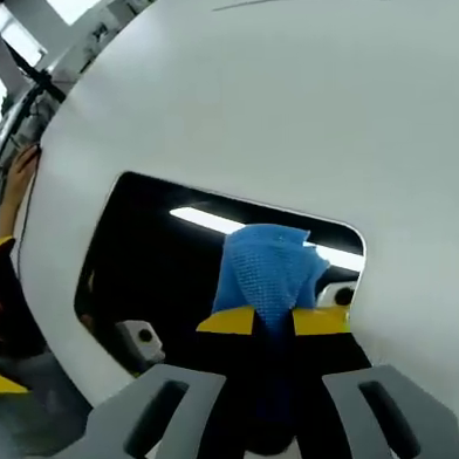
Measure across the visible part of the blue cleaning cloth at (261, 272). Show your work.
Real size ≈ 4.6 cm
Edges: (222, 259), (314, 290)
Apparent size = √((314 - 222)² + (290 - 259)²) = 97 px
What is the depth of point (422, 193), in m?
0.130
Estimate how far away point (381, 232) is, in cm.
13.1
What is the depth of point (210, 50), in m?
0.270
